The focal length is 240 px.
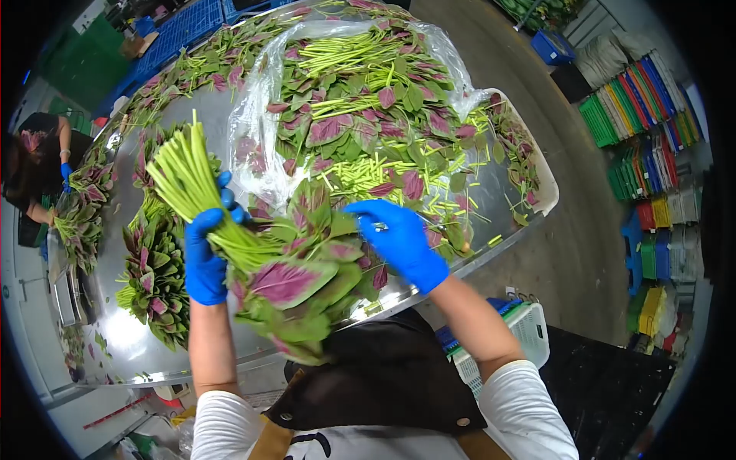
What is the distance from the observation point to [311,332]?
0.31 metres

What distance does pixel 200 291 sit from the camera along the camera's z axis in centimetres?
26.0

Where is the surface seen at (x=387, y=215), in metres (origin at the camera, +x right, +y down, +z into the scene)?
(0.039, -0.013, 0.331)

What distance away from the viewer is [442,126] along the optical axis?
0.53 metres

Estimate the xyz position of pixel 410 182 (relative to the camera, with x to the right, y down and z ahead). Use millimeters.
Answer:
(118, -100, 538)

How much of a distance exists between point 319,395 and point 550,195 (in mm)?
1141

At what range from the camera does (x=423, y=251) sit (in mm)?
319

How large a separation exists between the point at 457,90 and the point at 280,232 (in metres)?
0.62

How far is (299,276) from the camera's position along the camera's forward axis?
0.967 ft

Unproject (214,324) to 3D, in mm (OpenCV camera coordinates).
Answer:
(-208, 144, 271)

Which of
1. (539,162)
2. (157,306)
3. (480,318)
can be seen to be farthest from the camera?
(539,162)

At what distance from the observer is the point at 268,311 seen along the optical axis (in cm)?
29.2

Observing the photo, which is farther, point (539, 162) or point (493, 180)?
point (539, 162)

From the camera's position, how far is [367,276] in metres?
0.51

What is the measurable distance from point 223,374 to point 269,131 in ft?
1.69

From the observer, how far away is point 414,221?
32.3 centimetres

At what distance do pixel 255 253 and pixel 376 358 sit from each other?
0.23 metres

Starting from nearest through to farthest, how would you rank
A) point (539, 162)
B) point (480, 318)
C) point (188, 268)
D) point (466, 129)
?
point (188, 268) → point (480, 318) → point (466, 129) → point (539, 162)

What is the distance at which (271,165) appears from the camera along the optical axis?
51.2 centimetres

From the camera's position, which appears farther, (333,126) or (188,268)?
(333,126)

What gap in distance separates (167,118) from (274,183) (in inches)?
21.73

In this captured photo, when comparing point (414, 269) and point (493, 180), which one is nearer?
point (414, 269)

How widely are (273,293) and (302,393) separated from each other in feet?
0.45
